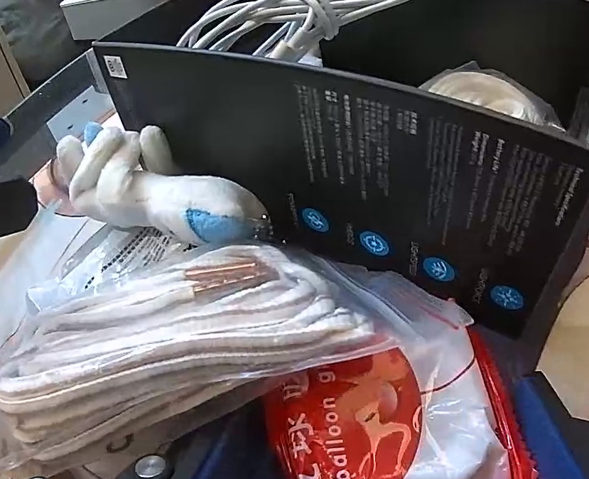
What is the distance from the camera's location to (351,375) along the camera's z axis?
0.103 meters

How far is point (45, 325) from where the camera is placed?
0.307 feet

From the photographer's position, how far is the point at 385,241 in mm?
129

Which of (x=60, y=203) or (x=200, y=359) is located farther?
(x=60, y=203)

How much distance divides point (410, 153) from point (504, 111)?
8.0 centimetres

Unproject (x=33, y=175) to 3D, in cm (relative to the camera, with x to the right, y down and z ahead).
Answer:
(-17.0, -4.2, 24.1)

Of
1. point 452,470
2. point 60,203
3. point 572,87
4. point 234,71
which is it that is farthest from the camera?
point 60,203

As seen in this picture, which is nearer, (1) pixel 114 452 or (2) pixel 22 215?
(1) pixel 114 452

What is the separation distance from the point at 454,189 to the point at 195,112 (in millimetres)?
88

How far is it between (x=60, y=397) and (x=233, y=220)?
7.0cm

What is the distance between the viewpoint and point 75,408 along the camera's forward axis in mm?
84

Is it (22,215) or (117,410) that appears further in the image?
(22,215)

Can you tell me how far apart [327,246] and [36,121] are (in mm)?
293

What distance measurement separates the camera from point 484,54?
0.576 feet

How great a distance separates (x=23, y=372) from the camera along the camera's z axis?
0.084 metres

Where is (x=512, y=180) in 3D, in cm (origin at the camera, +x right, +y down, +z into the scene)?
(4.6, -1.3, 8.4)

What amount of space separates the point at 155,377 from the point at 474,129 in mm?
84

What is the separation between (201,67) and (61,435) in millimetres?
104

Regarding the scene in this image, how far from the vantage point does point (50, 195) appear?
0.220 meters

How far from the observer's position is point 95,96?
0.988 feet

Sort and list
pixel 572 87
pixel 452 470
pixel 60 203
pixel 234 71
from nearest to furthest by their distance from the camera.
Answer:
pixel 452 470, pixel 234 71, pixel 572 87, pixel 60 203

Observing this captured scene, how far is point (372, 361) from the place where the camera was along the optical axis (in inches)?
4.12

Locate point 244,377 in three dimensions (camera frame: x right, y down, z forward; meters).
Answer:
(-0.011, 0.028, 0.088)
